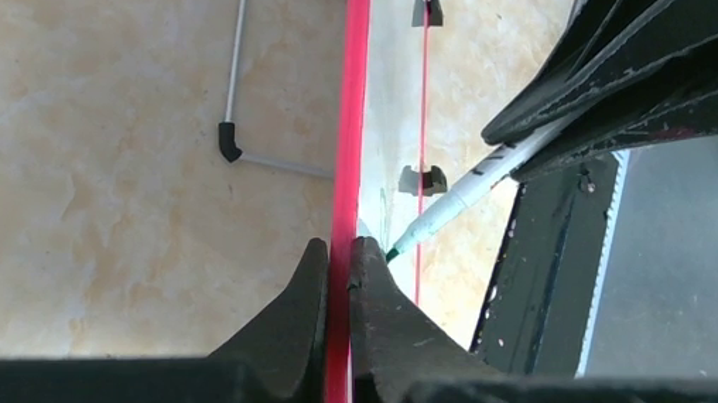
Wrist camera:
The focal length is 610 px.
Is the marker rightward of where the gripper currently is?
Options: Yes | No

Yes

